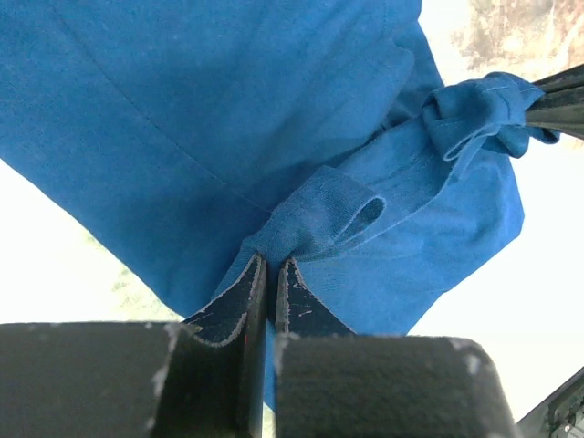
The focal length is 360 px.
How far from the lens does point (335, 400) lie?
0.097 ft

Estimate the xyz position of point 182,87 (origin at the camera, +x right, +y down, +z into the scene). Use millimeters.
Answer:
(-53, -66, 174)

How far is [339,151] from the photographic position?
218 millimetres

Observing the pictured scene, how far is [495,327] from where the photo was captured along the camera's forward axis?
380mm

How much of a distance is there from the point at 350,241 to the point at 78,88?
140mm

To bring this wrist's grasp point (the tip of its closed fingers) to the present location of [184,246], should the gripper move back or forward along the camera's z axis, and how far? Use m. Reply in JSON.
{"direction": "forward", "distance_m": 0.045}

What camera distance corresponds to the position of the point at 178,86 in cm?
17.3

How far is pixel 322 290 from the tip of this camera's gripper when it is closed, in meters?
0.09

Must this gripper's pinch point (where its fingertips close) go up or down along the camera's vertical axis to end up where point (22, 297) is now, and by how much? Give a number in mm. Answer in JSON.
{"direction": "down", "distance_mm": 20}

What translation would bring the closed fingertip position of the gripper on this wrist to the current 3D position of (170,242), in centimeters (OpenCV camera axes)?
(-5.8, -0.7, 4.1)

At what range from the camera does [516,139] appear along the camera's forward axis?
20.5 cm

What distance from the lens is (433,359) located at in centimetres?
3.2

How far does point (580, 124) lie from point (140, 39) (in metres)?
0.22

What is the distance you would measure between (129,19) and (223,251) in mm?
120

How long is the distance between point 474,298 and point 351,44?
271mm

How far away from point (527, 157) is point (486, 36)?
126 mm

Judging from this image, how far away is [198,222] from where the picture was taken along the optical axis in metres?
0.20

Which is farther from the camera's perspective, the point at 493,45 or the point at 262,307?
the point at 493,45

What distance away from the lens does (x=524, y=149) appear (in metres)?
0.21

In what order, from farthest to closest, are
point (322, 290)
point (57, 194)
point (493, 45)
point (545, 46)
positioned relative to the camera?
point (545, 46) → point (493, 45) → point (322, 290) → point (57, 194)

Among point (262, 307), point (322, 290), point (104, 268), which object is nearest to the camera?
point (262, 307)

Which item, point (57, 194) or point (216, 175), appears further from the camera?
point (216, 175)

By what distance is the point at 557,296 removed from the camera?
0.43 meters

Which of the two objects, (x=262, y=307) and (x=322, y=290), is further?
(x=322, y=290)

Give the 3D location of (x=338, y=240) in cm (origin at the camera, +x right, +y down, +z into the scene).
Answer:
(2.1, 0.8, 15.9)

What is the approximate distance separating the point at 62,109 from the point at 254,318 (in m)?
0.13

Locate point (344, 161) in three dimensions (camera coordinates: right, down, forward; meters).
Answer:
(0.031, -0.034, 0.204)
